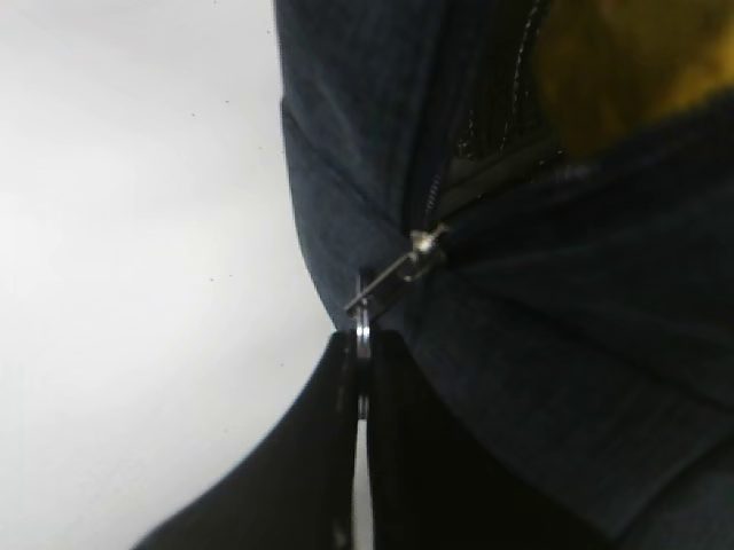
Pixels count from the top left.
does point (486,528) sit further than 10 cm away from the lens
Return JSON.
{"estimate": false}
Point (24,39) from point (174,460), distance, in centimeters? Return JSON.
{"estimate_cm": 23.0}
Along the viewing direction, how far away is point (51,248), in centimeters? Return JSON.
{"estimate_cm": 20.3}
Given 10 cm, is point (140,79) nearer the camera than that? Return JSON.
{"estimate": false}
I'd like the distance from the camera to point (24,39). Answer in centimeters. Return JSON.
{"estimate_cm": 27.7}
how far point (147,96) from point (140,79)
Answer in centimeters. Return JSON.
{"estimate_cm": 1.3}
